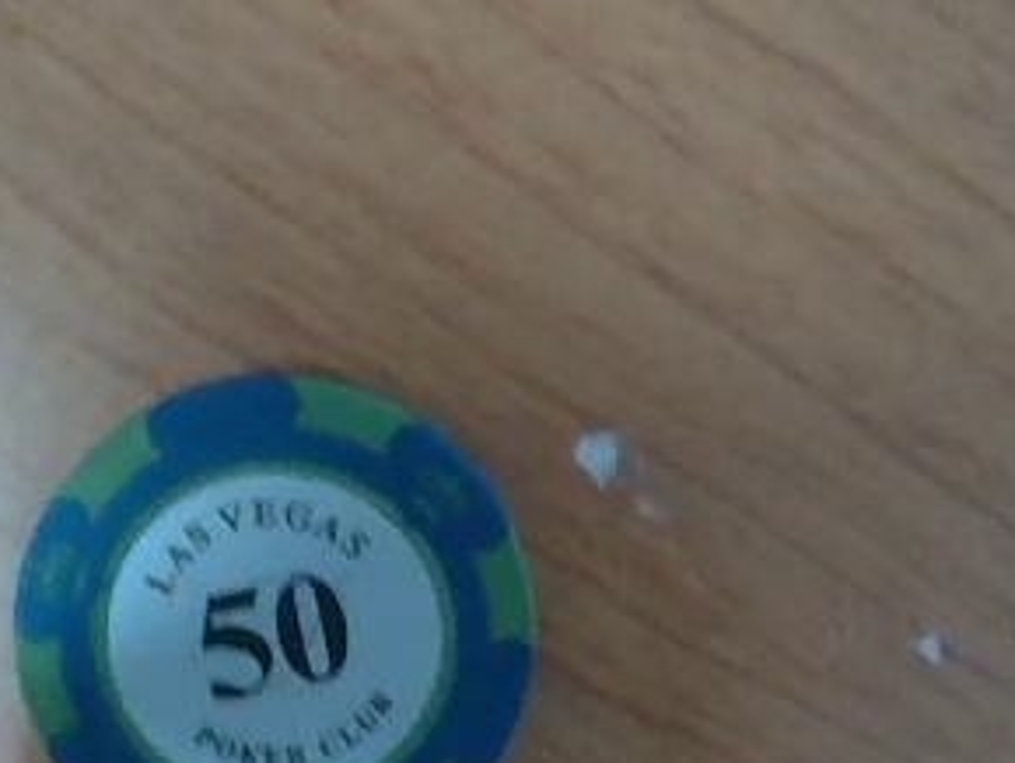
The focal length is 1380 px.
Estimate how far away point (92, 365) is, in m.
0.10
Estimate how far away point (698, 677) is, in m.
0.11
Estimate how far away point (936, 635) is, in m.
0.11
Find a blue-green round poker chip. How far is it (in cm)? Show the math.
Pixel: (278, 617)
Opposite edges: (19, 628), (533, 628)
Size in pixels = 533 − 19 = 514 px
True size ≈ 3.9 cm
Distance from the camera = focal length × true size / size in pixels = 1380 × 3.9 / 514 = 10.5 cm
